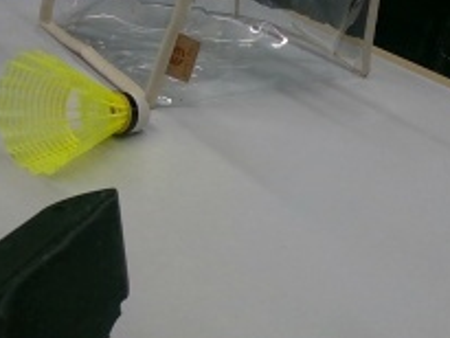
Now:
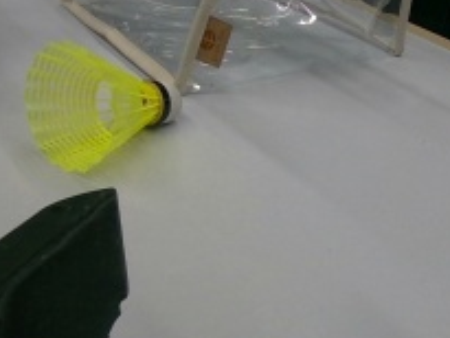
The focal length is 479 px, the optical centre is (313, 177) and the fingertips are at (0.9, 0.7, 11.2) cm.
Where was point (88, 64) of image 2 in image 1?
[59, 74]
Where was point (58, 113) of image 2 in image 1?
[28, 119]
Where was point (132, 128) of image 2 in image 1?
[100, 134]
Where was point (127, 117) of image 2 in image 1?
[95, 125]
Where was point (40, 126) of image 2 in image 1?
[10, 131]
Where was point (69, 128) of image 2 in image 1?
[38, 134]
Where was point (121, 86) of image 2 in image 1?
[89, 93]
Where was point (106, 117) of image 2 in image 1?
[75, 125]
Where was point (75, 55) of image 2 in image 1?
[47, 65]
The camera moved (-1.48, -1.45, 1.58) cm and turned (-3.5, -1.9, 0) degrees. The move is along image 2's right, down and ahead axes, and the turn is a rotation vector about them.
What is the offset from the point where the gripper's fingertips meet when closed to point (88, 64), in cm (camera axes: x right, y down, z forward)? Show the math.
In image 1: (59, 74)
Lens distortion: small
With the camera's turn undone = (59, 74) rotated by (3.5, 1.9, 0) degrees = (75, 45)
Parallax in y = 45 - 64 = -19 px
Pixels from centre = 45 - 177 = -132 px
Depth = (focal length * move down - pixels from centre * move ahead) / parallax = (479 * (-1.45) - (-132) * 1.58) / (-19) = (-694.55 - (-208.56)) / (-19) = -485.99 / (-19) = 25.6 cm
Right of the camera = (x - centre x) * depth / focal length = (88 - 313) * 25.6 / 479 = -12.0 cm
Down from the camera = (y - centre y) * depth / focal length = (64 - 177) * 25.6 / 479 = -6.0 cm
Offset = (right, down, depth) - fingertips = (-12.0, -6.0, 25.6) - (0.9, 0.7, 11.2) = (-12.9, -6.7, 14.4) cm
Would closing now pinch that exact spot? no
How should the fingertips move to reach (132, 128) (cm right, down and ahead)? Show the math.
In image 1: (100, 134)
Lens distortion: small
With the camera's turn undone = (100, 134) rotated by (3.5, 1.9, 0) degrees = (117, 105)
Parallax in y = 105 - 128 = -23 px
Pixels from centre = 105 - 177 = -72 px
Depth = (focal length * move down - pixels from centre * move ahead) / parallax = (479 * (-1.45) - (-72) * 1.58) / (-23) = (-694.55 - (-113.76)) / (-23) = -580.79 / (-23) = 25.3 cm
Right of the camera = (x - centre x) * depth / focal length = (132 - 313) * 25.3 / 479 = -9.6 cm
Down from the camera = (y - centre y) * depth / focal length = (128 - 177) * 25.3 / 479 = -2.6 cm
Offset = (right, down, depth) - fingertips = (-9.6, -2.6, 25.3) - (0.9, 0.7, 11.2) = (-10.5, -3.3, 14.1) cm
Would closing now pinch that exact spot? no
